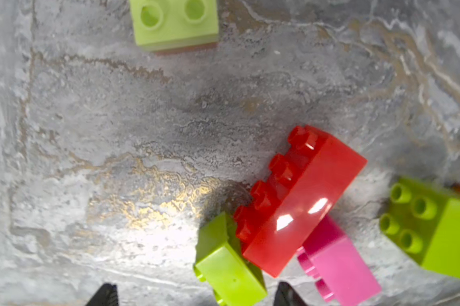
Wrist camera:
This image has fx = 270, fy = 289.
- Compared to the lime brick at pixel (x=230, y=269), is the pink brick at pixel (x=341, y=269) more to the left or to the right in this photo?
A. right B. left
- A
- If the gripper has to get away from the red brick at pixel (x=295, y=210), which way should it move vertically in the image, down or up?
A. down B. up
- A
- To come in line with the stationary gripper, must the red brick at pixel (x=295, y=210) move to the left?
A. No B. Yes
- B
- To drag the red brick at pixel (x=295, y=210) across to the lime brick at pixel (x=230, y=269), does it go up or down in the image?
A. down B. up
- A
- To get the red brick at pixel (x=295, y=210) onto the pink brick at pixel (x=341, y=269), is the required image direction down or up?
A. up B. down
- B
